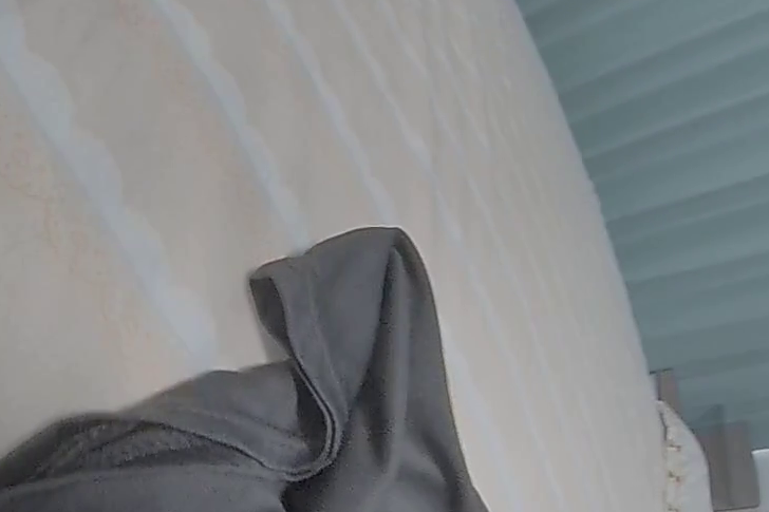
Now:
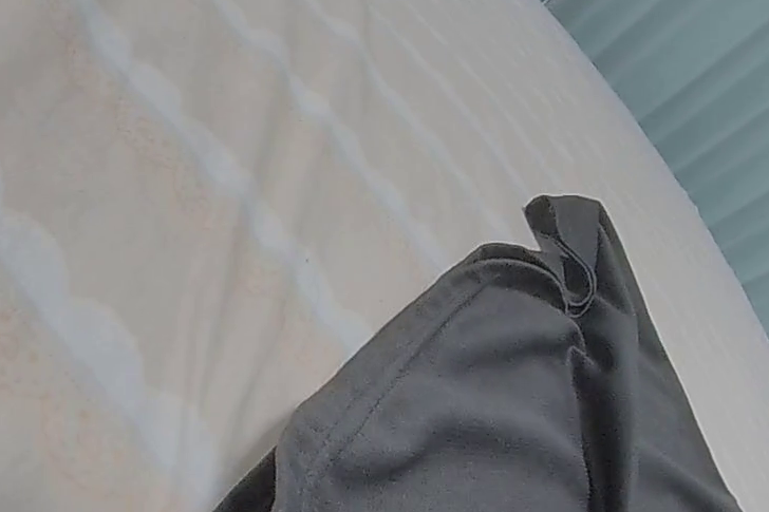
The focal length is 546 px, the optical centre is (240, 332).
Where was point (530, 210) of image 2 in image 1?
[279, 276]
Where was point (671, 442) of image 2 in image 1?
out of view
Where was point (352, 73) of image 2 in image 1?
out of view
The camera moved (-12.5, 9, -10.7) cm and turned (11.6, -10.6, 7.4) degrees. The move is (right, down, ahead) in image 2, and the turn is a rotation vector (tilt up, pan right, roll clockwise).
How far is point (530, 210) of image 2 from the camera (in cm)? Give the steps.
In image 1: (279, 276)
Lens distortion: too large to triangulate
Depth ≈ 30.6 cm
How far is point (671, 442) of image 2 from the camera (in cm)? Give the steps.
In image 1: out of view, so can't triangulate
Depth ≈ 28.3 cm
